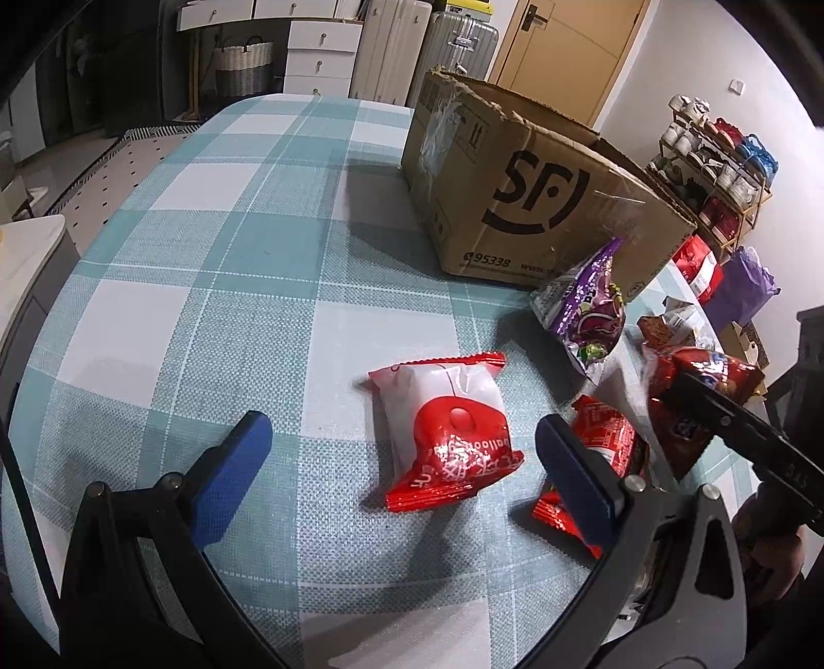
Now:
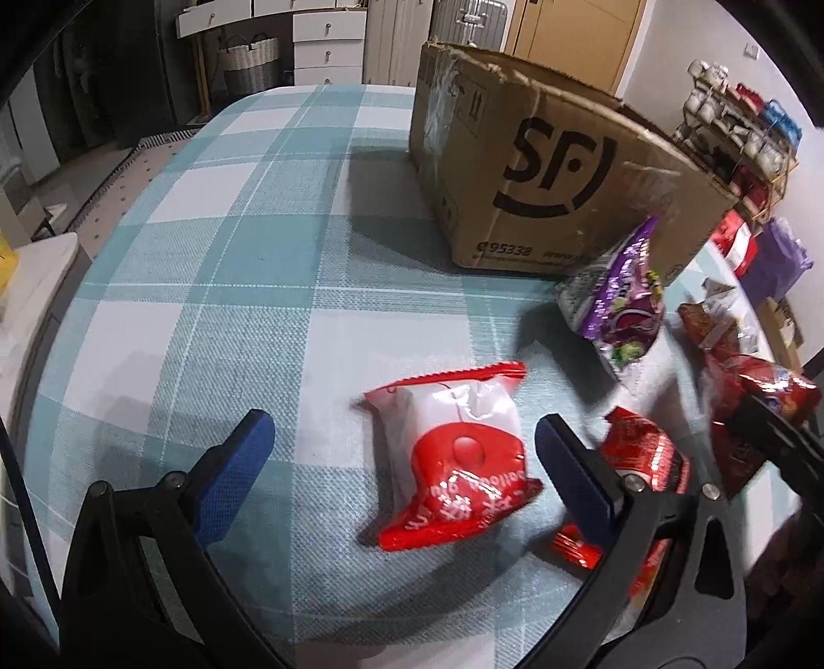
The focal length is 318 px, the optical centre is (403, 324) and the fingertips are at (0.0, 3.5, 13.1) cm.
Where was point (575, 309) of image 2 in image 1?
[547, 310]
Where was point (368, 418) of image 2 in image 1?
[370, 397]
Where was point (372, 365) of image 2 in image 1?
[372, 351]
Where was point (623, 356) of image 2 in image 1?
[588, 355]
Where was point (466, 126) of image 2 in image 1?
[464, 153]
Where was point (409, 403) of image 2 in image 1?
[410, 379]
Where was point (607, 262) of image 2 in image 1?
[575, 274]
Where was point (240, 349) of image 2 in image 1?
[249, 331]
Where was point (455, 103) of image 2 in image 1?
[456, 130]
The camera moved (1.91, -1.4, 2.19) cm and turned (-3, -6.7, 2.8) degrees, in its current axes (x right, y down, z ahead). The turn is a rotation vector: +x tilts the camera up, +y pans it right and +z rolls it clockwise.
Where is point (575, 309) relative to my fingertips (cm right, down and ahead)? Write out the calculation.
Match in image 1: (547, 310)
Lens distortion: large, but it has little effect on this depth
With the camera's turn undone = (547, 310) rotated by (3, 6.7, -2.8) degrees = (594, 283)
Shift in y = 283 - 309 = -26 px
Pixels from centre = 283 - 324 = -41 px
Depth = (focal length * move down - pixels from centre * move ahead) / shift = (318 * (-1.4) - (-41) * 2.19) / (-26) = (-445.2 - (-89.79)) / (-26) = -355.41 / (-26) = 13.7 cm
Right of the camera: about 8.3 cm
Down from the camera: about -0.7 cm
Offset = (right, down, depth) - fingertips = (8.3, -0.7, 13.7) - (0.0, 3.5, 13.1) = (8.3, -4.2, 0.6) cm
Would closing now pinch that exact spot? no
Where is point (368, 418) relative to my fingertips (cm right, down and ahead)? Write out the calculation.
Match in image 1: (370, 397)
Lens distortion: small
With the camera's turn undone = (370, 397) rotated by (3, 6.7, -2.8) degrees = (411, 380)
Shift in x = 411 - 368 = 43 px
Pixels from centre = 411 - 403 = 8 px
Depth = (focal length * move right - pixels from centre * move ahead) / shift = (318 * 1.91 - 8 * 2.19) / 43 = (607.38 - 17.52) / 43 = 589.86 / 43 = 13.7 cm
Right of the camera: about -1.5 cm
Down from the camera: about 4.2 cm
Offset = (right, down, depth) - fingertips = (-1.5, 4.2, 13.7) - (0.0, 3.5, 13.1) = (-1.5, 0.7, 0.6) cm
Would closing now pinch that exact spot? yes
